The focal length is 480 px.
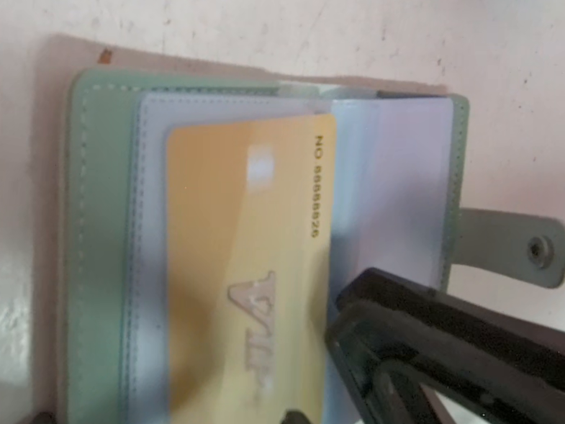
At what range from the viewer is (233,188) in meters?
0.106

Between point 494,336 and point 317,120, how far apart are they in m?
0.066

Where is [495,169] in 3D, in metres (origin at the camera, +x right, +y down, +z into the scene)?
(0.089, -0.019, 0.237)

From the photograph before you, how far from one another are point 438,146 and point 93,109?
0.417 ft

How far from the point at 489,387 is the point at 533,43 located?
0.584 ft

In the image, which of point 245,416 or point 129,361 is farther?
point 245,416

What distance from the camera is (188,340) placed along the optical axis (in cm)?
10.5

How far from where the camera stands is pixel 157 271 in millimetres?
95

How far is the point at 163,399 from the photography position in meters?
0.103

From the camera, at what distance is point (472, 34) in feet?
0.645

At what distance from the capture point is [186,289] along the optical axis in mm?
101

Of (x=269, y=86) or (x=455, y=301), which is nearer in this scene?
(x=269, y=86)

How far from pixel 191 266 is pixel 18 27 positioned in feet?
0.181

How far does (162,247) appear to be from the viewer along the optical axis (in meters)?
0.095

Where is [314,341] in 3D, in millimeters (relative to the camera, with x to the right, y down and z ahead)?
(7, 33, 141)

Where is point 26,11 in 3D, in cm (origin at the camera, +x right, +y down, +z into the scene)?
(-4.3, -3.1, 7.1)

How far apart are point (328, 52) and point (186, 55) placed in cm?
4.8

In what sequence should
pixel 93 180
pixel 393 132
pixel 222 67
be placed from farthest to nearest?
1. pixel 393 132
2. pixel 222 67
3. pixel 93 180

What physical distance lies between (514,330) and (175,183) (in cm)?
9.3

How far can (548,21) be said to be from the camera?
25.7 cm

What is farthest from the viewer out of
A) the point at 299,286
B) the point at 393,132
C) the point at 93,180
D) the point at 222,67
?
the point at 393,132

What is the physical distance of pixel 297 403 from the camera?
0.140m

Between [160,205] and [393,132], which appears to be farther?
[393,132]
